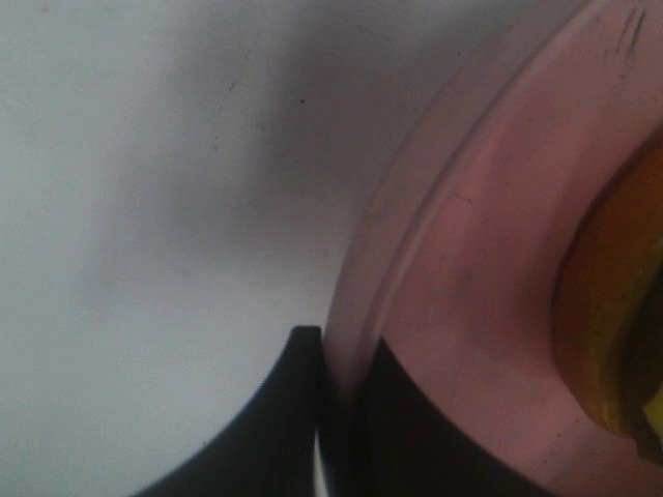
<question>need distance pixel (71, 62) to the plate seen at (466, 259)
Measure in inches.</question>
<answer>Best guess: 5.4 in.</answer>
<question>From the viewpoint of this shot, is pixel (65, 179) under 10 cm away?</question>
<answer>No</answer>
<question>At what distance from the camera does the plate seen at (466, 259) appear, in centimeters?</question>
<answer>11.2 cm, roughly.</answer>
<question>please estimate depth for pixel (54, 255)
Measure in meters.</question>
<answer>Maybe 0.180 m.</answer>
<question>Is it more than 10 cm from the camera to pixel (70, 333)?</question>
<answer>Yes</answer>
